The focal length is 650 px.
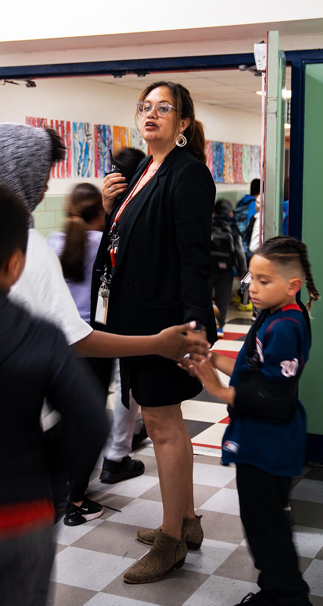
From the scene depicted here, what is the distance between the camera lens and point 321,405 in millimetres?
3291

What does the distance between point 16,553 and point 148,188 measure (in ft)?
4.64

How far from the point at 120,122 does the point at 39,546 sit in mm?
7036

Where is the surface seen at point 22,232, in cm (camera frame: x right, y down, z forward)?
(-24, -12, 113)

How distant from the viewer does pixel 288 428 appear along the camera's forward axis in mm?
1892

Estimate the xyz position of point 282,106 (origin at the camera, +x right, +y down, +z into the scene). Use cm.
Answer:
(51, -83, 273)

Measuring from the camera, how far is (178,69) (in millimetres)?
3434

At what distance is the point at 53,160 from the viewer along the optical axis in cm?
169

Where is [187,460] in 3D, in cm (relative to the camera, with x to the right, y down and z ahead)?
(9, 56, 228)

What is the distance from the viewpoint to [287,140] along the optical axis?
9.57 metres

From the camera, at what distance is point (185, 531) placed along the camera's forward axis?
2.45 metres

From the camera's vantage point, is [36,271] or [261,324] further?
[261,324]

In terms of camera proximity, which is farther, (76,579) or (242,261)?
(242,261)

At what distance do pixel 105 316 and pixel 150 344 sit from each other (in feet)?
2.14

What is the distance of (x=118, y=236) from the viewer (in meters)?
2.32

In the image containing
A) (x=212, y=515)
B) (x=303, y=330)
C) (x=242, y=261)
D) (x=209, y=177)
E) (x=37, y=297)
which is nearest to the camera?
(x=37, y=297)

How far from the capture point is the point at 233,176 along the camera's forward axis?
10.9 metres

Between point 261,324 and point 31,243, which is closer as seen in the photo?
point 31,243

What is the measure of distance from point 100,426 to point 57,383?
109mm

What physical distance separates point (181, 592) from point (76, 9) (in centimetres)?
275

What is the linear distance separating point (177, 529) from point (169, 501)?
112mm

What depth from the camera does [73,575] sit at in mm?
2283

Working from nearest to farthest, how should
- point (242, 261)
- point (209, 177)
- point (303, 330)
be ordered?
point (303, 330)
point (209, 177)
point (242, 261)
